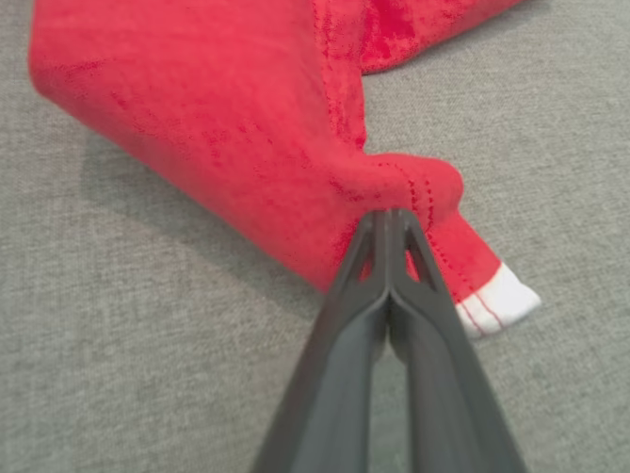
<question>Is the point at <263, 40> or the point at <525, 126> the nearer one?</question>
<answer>point at <263, 40></answer>
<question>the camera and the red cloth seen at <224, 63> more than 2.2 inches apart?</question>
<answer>Yes</answer>
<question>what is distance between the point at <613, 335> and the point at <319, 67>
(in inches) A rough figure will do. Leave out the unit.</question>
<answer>4</answer>
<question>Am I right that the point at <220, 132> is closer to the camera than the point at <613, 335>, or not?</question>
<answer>Yes</answer>
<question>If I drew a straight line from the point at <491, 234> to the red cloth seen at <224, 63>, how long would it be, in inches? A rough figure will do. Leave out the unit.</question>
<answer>3</answer>
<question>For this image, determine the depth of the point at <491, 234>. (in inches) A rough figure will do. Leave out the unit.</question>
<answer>5</answer>
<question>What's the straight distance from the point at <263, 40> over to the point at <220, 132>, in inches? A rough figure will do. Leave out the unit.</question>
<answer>1</answer>
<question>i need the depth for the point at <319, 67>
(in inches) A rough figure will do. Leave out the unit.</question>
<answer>5</answer>
